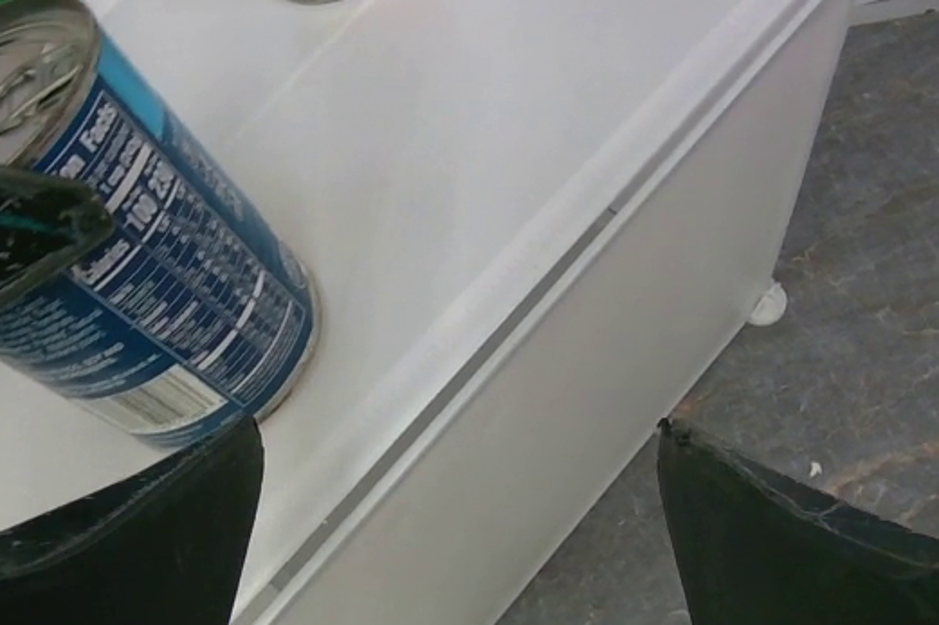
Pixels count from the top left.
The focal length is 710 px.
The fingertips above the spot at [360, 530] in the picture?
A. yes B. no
A
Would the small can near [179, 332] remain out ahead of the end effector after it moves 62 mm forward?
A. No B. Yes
A
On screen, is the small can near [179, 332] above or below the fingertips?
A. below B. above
B
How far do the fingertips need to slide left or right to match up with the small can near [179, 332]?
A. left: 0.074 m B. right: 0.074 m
A
